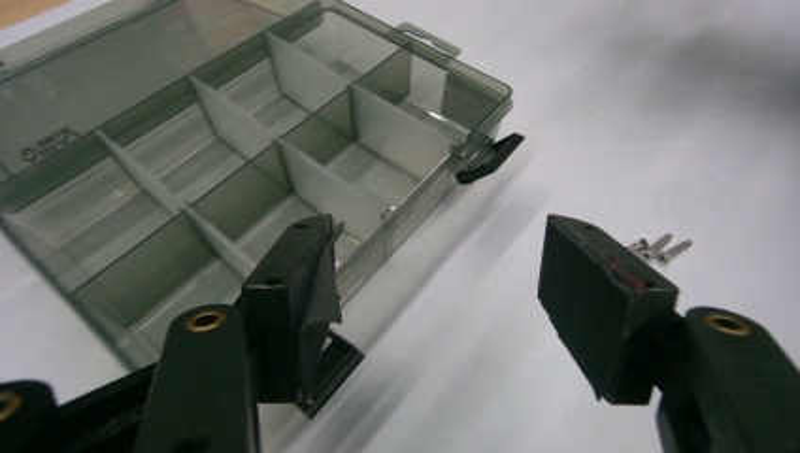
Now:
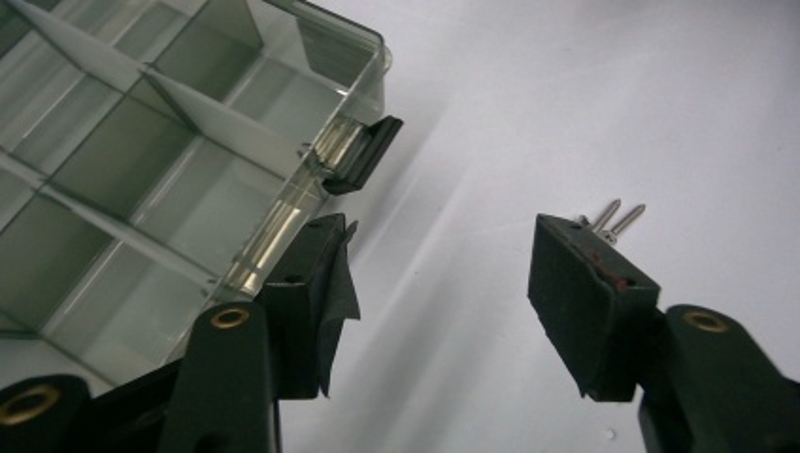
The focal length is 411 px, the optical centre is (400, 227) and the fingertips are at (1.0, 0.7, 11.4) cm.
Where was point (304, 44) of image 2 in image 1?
[444, 93]
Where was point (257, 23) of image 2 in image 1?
[411, 76]
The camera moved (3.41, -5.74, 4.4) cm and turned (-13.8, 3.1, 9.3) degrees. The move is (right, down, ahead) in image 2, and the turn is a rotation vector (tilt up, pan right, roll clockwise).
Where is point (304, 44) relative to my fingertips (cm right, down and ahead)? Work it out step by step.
Match in image 1: (444, 93)
Lens distortion: small
With the camera's turn undone = (444, 93) rotated by (13.8, -3.1, -9.3) degrees = (392, -32)
Shift in x = 392 - 304 = 88 px
Pixels from centre = 392 - 400 = -8 px
Depth = (focal length * move right - pixels from centre * move ahead) / shift = (411 * 3.41 - (-8) * 4.4) / 88 = (1401.51 - (-35.2)) / 88 = 1436.71 / 88 = 16.3 cm
Right of the camera = (x - centre x) * depth / focal length = (304 - 400) * 16.3 / 411 = -3.8 cm
Down from the camera = (y - centre y) * depth / focal length = (44 - 227) * 16.3 / 411 = -7.3 cm
Offset = (right, down, depth) - fingertips = (-3.8, -7.3, 16.3) - (1.0, 0.7, 11.4) = (-4.8, -8.0, 4.9) cm
Would the fingertips close on that exact spot? no
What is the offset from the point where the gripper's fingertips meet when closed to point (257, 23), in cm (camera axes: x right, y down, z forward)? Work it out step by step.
Match in image 1: (411, 76)
Lens distortion: small
With the camera's turn undone = (411, 76) rotated by (13.8, -3.1, -9.3) degrees = (352, -48)
Shift in x = 352 - 257 = 95 px
Pixels from centre = 352 - 400 = -48 px
Depth = (focal length * move right - pixels from centre * move ahead) / shift = (411 * 3.41 - (-48) * 4.4) / 95 = (1401.51 - (-211.2)) / 95 = 1612.71 / 95 = 17.0 cm
Right of the camera = (x - centre x) * depth / focal length = (257 - 400) * 17.0 / 411 = -5.9 cm
Down from the camera = (y - centre y) * depth / focal length = (23 - 227) * 17.0 / 411 = -8.4 cm
Offset = (right, down, depth) - fingertips = (-5.9, -8.4, 17.0) - (1.0, 0.7, 11.4) = (-6.9, -9.1, 5.6) cm
Would the fingertips close on that exact spot? no
